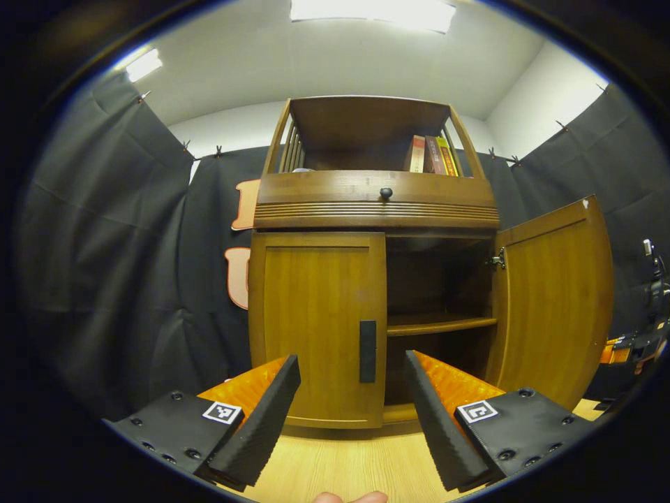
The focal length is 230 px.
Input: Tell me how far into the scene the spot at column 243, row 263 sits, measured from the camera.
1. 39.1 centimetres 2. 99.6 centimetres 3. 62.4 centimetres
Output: 2.
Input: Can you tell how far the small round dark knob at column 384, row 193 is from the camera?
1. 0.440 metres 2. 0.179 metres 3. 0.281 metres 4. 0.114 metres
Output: 1.
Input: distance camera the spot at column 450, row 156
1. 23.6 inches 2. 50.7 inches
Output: 1.
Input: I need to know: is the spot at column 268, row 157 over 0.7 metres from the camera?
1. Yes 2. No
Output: 2.
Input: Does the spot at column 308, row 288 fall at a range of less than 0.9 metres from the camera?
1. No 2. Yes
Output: 2.
